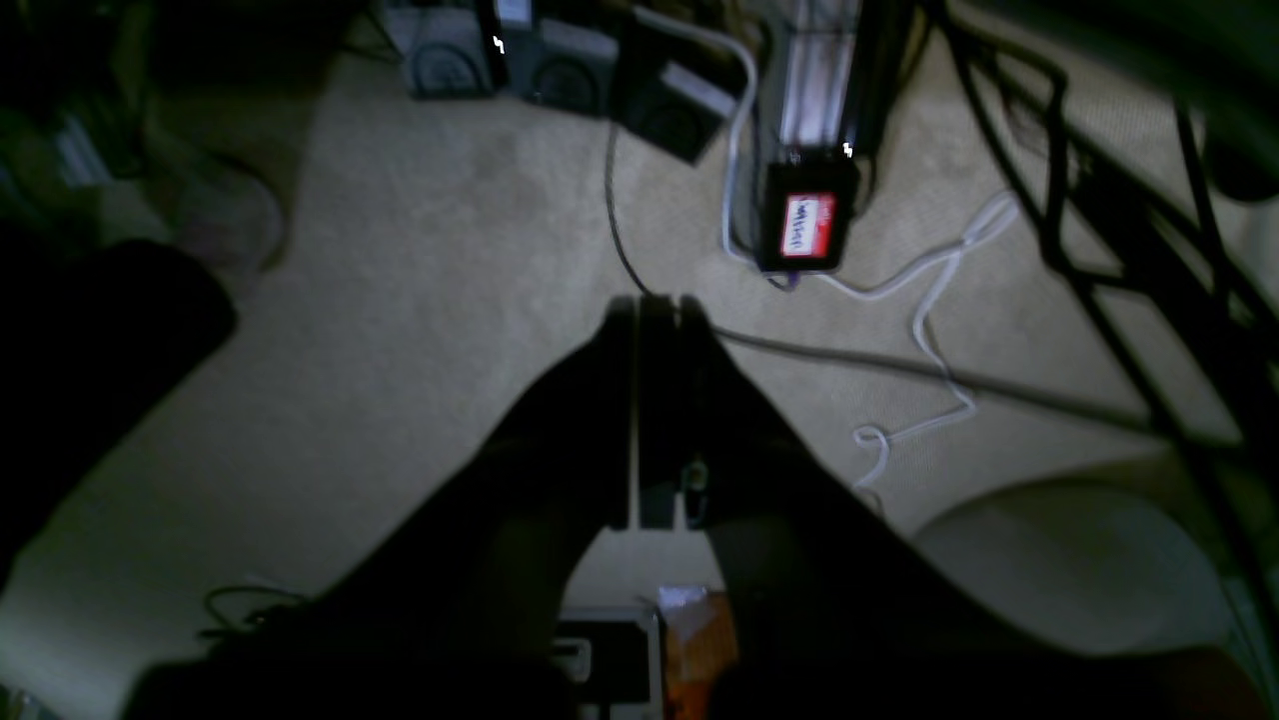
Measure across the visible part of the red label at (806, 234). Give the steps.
Actual size ≈ 7.7 cm
Edge pixels: (803, 258), (812, 193)
Size in pixels = √((812 - 803)² + (258 - 193)²) = 66 px
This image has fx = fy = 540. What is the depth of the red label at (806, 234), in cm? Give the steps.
Depth = focal length · actual size / size in pixels = 540 · 7.7 / 66 = 63.0 cm
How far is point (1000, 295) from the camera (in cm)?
79.8
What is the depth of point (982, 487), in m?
1.055
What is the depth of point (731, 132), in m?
0.641
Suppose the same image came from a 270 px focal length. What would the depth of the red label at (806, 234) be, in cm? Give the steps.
Depth = focal length · actual size / size in pixels = 270 · 7.7 / 66 = 31.5 cm
